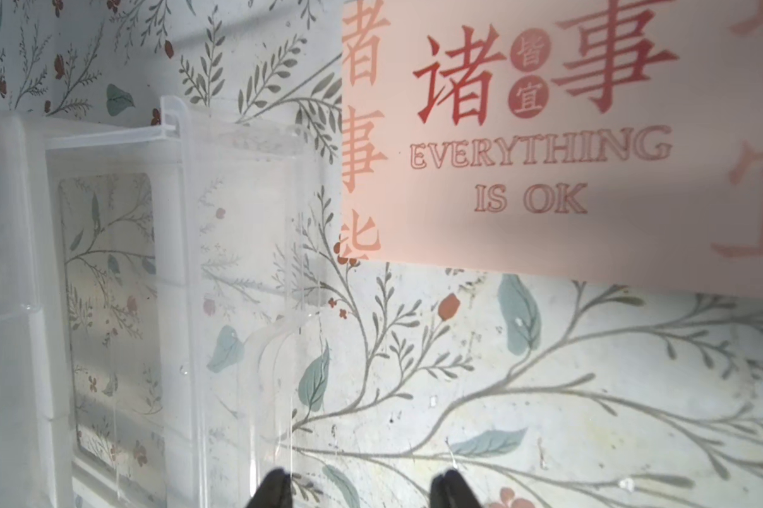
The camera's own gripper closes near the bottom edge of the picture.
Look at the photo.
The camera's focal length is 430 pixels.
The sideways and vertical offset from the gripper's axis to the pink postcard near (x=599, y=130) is 6.6 cm to the right and 6.3 cm up.
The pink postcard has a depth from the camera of 12.2 cm.
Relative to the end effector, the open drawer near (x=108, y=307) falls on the left.
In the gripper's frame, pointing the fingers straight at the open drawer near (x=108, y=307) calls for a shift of 17.4 cm to the left and 6.9 cm down.
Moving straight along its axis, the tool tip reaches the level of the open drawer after 17.4 cm.
